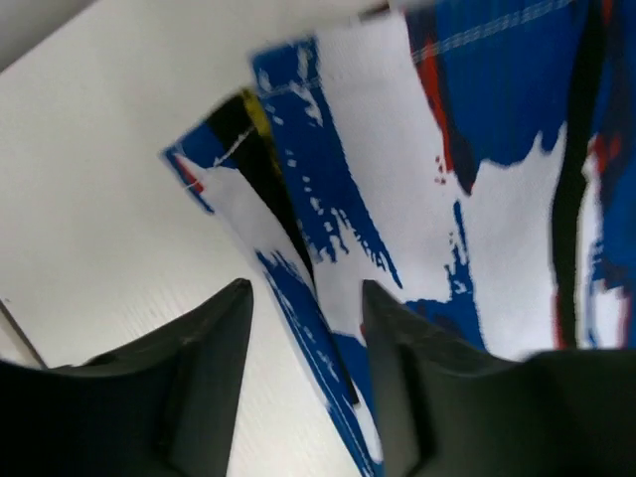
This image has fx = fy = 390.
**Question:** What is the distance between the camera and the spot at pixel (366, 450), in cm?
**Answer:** 20.5 centimetres

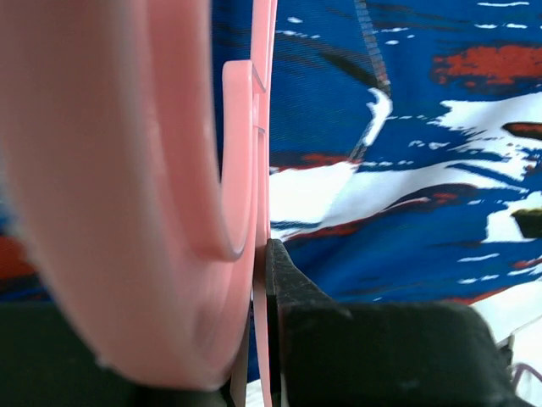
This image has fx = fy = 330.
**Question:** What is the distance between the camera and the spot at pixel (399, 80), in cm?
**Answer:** 20.5 centimetres

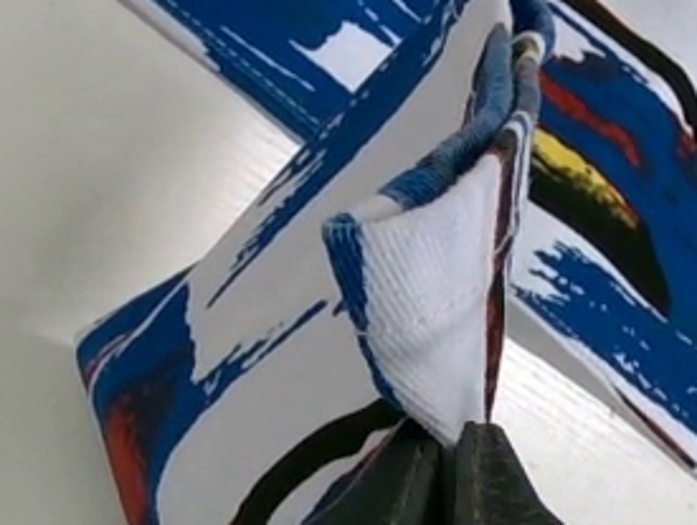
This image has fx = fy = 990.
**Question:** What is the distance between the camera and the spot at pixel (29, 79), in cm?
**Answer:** 30.8 centimetres

